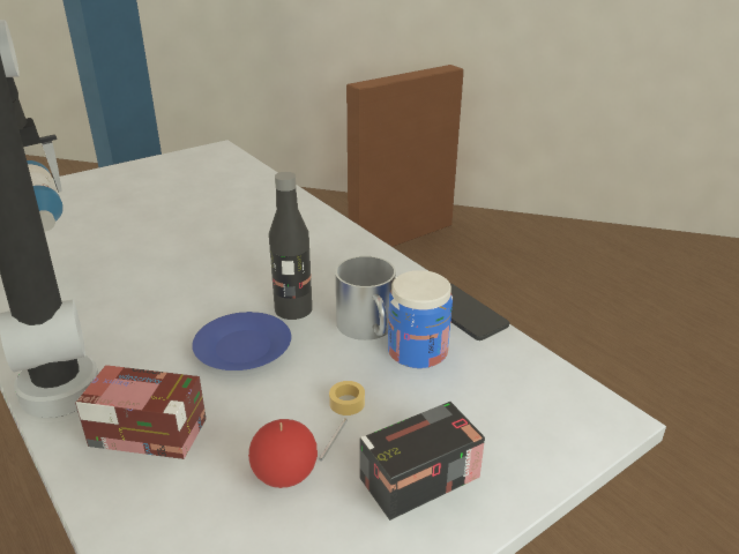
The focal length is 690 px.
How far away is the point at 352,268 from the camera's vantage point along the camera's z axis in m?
1.078

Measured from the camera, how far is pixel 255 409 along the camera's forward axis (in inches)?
36.27

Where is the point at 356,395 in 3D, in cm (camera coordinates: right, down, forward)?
(-1.8, 16.0, 93.7)

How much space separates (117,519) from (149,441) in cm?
9.8

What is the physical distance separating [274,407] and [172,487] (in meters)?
0.166

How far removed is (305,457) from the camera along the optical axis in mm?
779

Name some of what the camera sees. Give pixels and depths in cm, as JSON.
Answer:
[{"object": "box", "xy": [420, 458], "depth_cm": 75.5}, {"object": "phone", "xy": [475, 316], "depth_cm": 108.7}, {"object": "bottle", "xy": [290, 253], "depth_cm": 103.0}]

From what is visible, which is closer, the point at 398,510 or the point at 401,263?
the point at 398,510

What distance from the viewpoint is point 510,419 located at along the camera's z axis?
90.3 cm

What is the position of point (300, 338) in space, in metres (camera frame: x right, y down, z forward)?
(-0.103, 0.093, 1.051)

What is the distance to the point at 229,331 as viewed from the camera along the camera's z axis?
41.60 inches

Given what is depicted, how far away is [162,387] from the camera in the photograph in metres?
0.849

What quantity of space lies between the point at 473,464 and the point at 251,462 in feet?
0.837

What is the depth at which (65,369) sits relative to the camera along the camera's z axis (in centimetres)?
90.4

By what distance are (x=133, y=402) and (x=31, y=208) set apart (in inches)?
10.12

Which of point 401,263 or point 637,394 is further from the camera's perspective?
point 637,394

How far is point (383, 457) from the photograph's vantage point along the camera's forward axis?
75.7 cm
